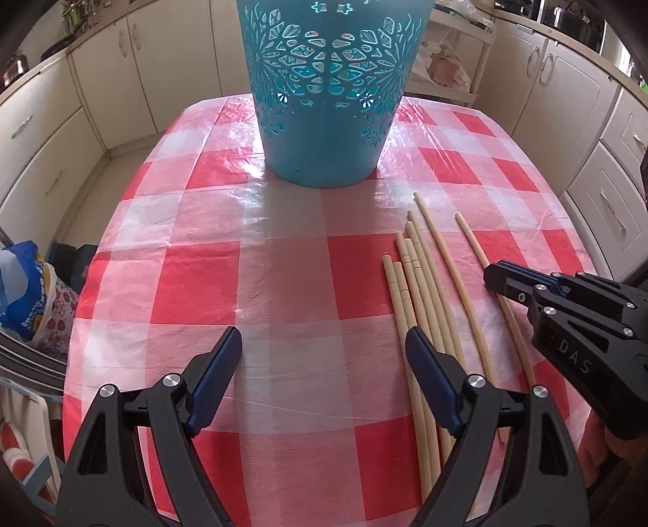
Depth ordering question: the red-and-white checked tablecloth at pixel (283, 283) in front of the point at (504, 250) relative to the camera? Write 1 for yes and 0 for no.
1
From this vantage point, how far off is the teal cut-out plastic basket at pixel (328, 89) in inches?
4.4
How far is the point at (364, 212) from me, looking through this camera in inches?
6.9
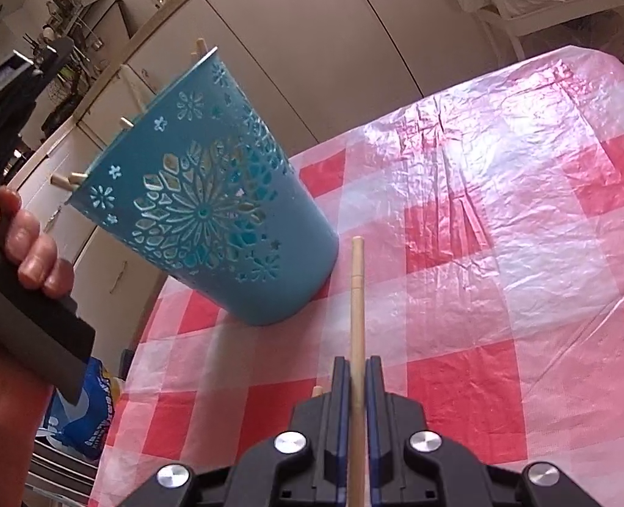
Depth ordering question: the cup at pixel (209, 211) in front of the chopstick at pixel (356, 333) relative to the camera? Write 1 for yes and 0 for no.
0
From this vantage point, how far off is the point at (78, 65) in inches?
55.3
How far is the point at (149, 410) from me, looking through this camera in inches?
11.2
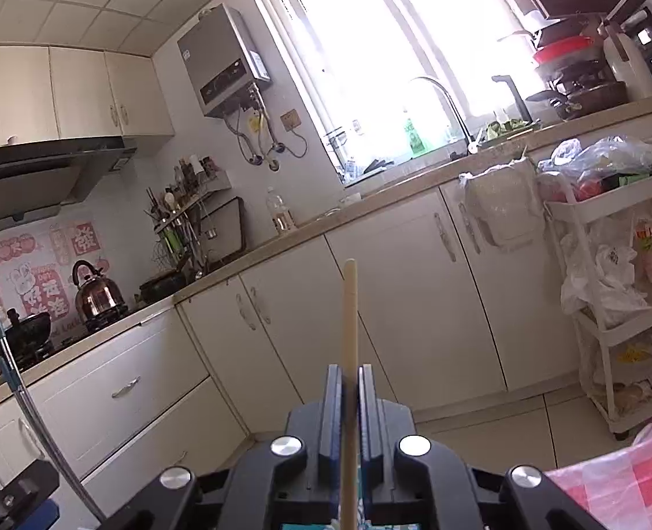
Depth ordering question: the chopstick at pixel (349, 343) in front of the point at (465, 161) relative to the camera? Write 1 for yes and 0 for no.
1
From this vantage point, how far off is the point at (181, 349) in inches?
53.3
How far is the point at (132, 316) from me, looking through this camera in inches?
47.2
